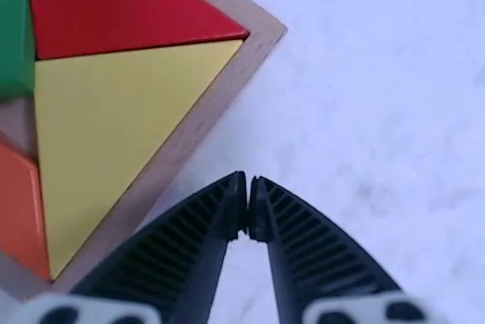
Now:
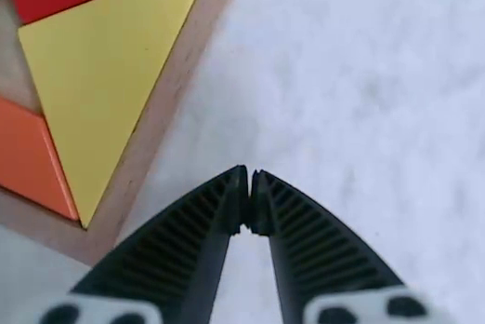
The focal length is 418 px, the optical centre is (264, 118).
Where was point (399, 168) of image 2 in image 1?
hidden
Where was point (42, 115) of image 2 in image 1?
[35, 155]
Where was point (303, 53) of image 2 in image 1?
[308, 144]
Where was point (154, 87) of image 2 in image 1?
[160, 150]
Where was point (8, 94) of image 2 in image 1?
[4, 125]
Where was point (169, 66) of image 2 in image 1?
[180, 132]
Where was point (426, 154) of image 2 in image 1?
[406, 264]
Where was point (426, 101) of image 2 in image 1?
[412, 212]
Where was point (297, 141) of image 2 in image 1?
hidden
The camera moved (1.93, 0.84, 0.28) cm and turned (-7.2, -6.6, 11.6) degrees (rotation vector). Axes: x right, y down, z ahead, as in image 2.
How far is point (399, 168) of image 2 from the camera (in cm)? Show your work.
Same point in image 1: hidden, so can't triangulate
Estimated depth ~ 14.6 cm
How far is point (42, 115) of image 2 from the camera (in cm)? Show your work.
Same point in image 1: (35, 155)
Lens distortion: small
Corrected for the turn = (35, 155) rotated by (7.2, 6.6, -11.6) degrees = (102, 140)
Disparity in x = 102 - 42 = 60 px
Pixels from centre = 102 - 264 = -162 px
Depth = (focal length * move right - pixels from centre * move ahead) / disparity = (418 * 1.93 - (-162) * 0.28) / 60 = (806.74 - (-45.36)) / 60 = 852.1 / 60 = 14.2 cm
